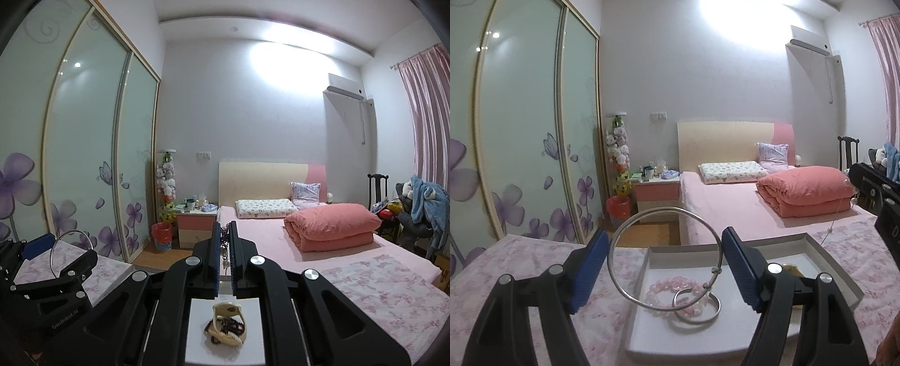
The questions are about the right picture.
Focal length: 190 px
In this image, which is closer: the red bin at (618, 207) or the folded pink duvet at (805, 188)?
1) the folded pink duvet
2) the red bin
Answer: 1
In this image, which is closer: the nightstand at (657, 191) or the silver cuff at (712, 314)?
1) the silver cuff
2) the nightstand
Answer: 1
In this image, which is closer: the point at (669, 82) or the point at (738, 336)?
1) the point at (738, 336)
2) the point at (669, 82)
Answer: 1
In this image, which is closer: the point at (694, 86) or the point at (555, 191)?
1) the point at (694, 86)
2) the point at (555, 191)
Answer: 2
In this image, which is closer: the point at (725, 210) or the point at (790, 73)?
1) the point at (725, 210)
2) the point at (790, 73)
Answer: 1
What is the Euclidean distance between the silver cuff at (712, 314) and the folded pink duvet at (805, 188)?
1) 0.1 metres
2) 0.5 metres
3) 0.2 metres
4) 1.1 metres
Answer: 4
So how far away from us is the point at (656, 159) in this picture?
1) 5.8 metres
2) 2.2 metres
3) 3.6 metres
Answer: 2
